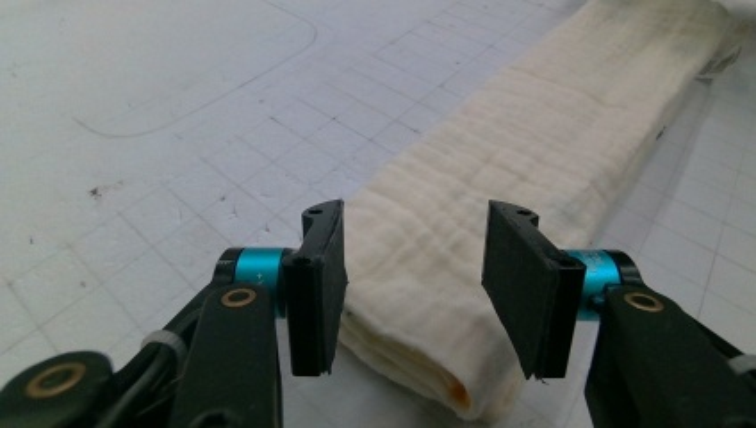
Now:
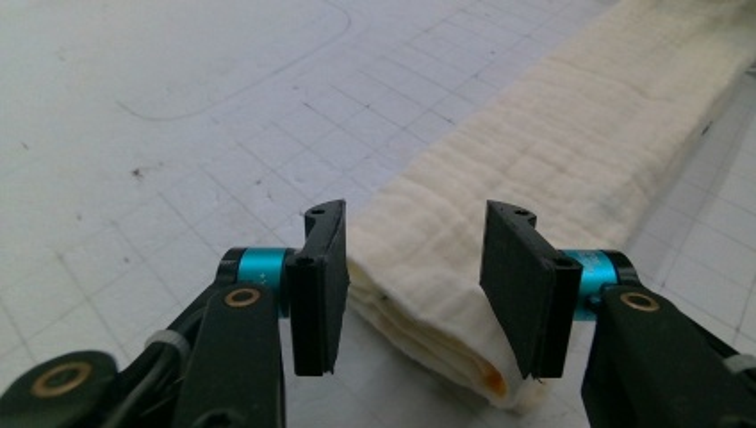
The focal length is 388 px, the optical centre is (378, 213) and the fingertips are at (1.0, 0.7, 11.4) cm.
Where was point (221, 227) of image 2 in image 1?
[185, 246]
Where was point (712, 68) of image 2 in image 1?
[663, 76]
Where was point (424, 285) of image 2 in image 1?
[388, 298]
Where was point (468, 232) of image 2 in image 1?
[432, 243]
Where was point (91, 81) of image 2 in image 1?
[47, 97]
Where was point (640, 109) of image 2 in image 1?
[597, 117]
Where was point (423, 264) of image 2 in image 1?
[387, 278]
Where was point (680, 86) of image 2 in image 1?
[633, 93]
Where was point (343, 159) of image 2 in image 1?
[309, 172]
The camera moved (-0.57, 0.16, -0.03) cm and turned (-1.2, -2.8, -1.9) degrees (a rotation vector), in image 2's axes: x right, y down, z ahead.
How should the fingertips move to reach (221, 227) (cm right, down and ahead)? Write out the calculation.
Same point in image 1: (185, 246)
Lens distortion: small, but the shift is too small to rely on once the turn is undone
Depth ≈ 14.7 cm
Right of the camera = (x - centre x) * depth / focal length = (221 - 378) * 14.7 / 388 = -5.9 cm
Down from the camera = (y - centre y) * depth / focal length = (227 - 213) * 14.7 / 388 = 0.5 cm
From the fingertips = (right, down, depth) - fingertips = (-5.9, 0.5, 14.7) - (1.0, 0.7, 11.4) = (-6.9, -0.2, 3.3) cm
Between the fingers? no
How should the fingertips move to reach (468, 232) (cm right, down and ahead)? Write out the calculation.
Same point in image 1: (432, 243)
Lens distortion: small
With the camera's turn undone = (432, 243) rotated by (1.2, 2.8, 1.9) degrees = (450, 237)
Disparity in x = 450 - 468 = -18 px
Pixels from centre = 450 - 378 = 72 px
Depth = (focal length * move right - pixels from centre * move ahead) / disparity = (388 * (-0.57) - 72 * (-0.03)) / (-18) = (-221.16 - (-2.16)) / (-18) = -219 / (-18) = 12.2 cm
Right of the camera = (x - centre x) * depth / focal length = (468 - 378) * 12.2 / 388 = 2.8 cm
Down from the camera = (y - centre y) * depth / focal length = (232 - 213) * 12.2 / 388 = 0.6 cm
From the fingertips = (right, down, depth) - fingertips = (2.8, 0.6, 12.2) - (1.0, 0.7, 11.4) = (1.8, -0.1, 0.8) cm
Between the fingers? maybe
